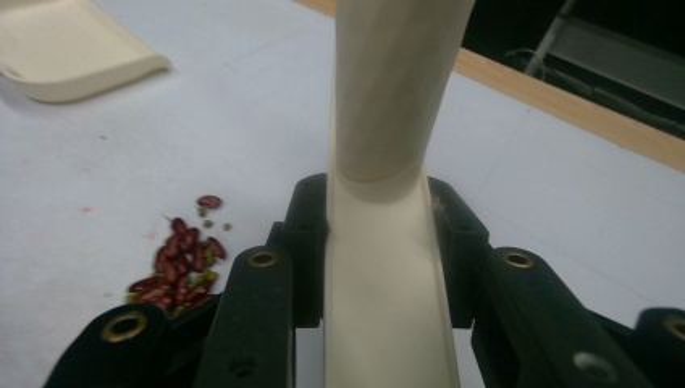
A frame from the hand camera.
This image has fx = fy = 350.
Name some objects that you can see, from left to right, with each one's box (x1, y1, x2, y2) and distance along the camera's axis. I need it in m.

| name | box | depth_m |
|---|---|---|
| white plastic dustpan | [0, 0, 170, 102] | 0.294 |
| red kidney bean | [128, 276, 162, 293] | 0.177 |
| red kidney bean | [134, 285, 170, 302] | 0.173 |
| red kidney bean | [152, 296, 174, 314] | 0.170 |
| red kidney bean | [153, 247, 168, 273] | 0.186 |
| red kidney bean | [162, 262, 179, 285] | 0.182 |
| red kidney bean | [163, 239, 179, 257] | 0.191 |
| red kidney bean | [171, 217, 187, 233] | 0.202 |
| red kidney bean | [174, 276, 187, 304] | 0.174 |
| red kidney bean | [174, 254, 191, 276] | 0.185 |
| red kidney bean | [179, 228, 199, 254] | 0.197 |
| red kidney bean | [186, 276, 215, 301] | 0.179 |
| red kidney bean | [192, 244, 207, 272] | 0.187 |
| red kidney bean | [197, 196, 223, 209] | 0.215 |
| red kidney bean | [207, 236, 226, 259] | 0.195 |

